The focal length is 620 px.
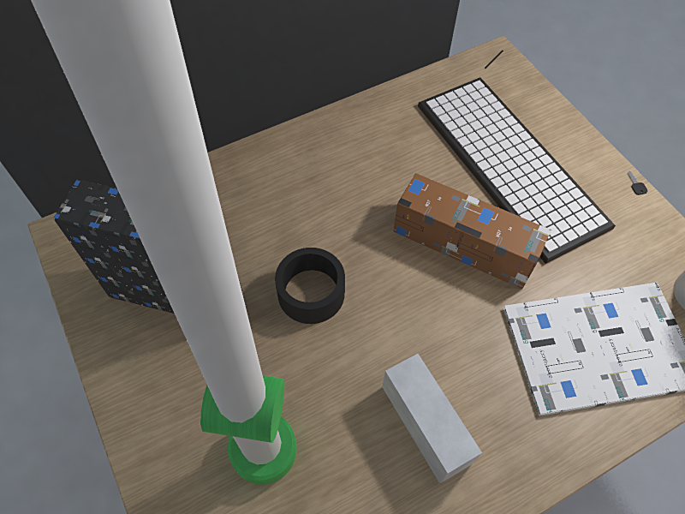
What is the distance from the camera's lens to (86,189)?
72.7 cm

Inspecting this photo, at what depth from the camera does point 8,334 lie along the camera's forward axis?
5.157 ft

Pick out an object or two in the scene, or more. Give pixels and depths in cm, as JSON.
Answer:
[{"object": "box", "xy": [470, 230], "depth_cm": 85.3}, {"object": "book", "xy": [598, 348], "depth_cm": 83.8}, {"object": "block", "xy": [430, 418], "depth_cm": 73.4}]

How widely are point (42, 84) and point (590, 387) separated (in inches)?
35.96

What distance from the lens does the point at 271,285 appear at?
89.3 centimetres

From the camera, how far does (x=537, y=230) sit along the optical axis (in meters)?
0.854

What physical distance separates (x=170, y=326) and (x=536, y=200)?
22.79 inches

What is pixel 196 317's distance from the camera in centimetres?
40.0

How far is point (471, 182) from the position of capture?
991 mm

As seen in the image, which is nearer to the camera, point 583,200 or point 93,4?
point 93,4

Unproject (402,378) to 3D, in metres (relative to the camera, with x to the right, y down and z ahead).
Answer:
(0.073, 0.149, 0.759)

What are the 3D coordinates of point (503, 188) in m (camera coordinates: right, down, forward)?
(0.253, -0.108, 0.964)

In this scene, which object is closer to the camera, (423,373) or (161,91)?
(161,91)

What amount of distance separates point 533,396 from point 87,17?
2.423ft

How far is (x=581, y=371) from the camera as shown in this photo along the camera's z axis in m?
0.821

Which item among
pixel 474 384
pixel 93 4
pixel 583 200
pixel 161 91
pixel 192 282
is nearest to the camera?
pixel 93 4

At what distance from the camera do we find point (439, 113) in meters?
1.043

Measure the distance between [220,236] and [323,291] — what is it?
54.0cm
